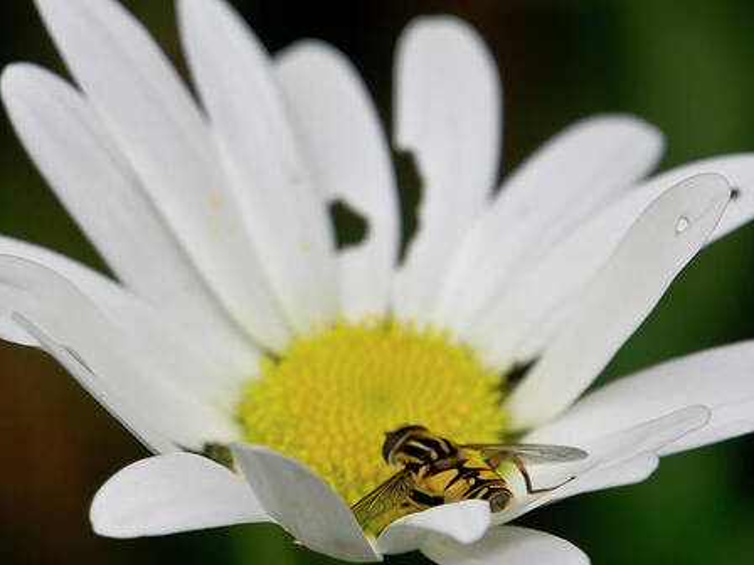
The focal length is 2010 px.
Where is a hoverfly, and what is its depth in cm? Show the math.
Location: (450, 473)
Endpoints: (352, 505), (584, 453)
Size in the image = sqrt((584 - 352)**2 + (505 - 453)**2) = 238 px
Physical size ~ 1.6 cm
Distance from the camera = focal length * physical size / size in the image = 2010 * 1.6 / 238 = 13.5 cm
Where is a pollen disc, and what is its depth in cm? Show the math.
Location: (369, 399)
Endpoints: (241, 416), (500, 382)
Size in the image = sqrt((500 - 241)**2 + (416 - 382)**2) = 261 px
Physical size ~ 2.1 cm
Distance from the camera = focal length * physical size / size in the image = 2010 * 2.1 / 261 = 16.2 cm
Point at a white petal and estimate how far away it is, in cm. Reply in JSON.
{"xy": [732, 389], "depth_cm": 13.9}
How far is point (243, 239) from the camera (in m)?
0.167
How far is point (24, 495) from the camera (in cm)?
18.9
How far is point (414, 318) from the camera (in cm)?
17.2
